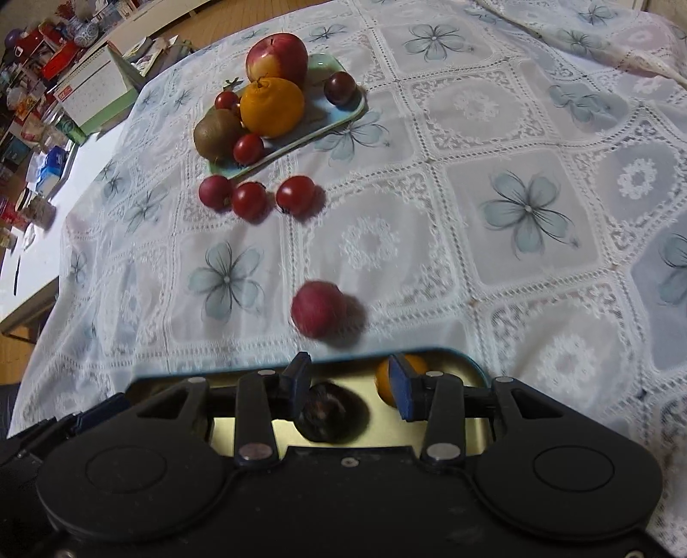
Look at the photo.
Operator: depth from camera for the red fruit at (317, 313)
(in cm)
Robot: 21.5 centimeters
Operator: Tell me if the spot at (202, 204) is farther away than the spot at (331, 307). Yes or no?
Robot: yes
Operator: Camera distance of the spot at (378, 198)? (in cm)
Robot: 26.4 centimeters
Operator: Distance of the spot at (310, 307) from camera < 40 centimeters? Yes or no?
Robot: yes
